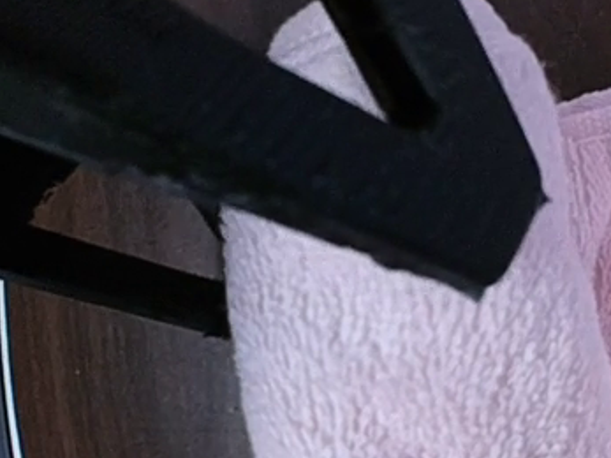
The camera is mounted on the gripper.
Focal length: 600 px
less depth (point 608,173 vs point 446,421)	Point 446,421
less depth (point 541,238 vs point 587,51)	Point 541,238
less depth (point 525,69 vs point 81,254)	Point 525,69
3D dist point 608,173 to point 525,69	0.06 metres
point 125,140 depth value	0.04 metres
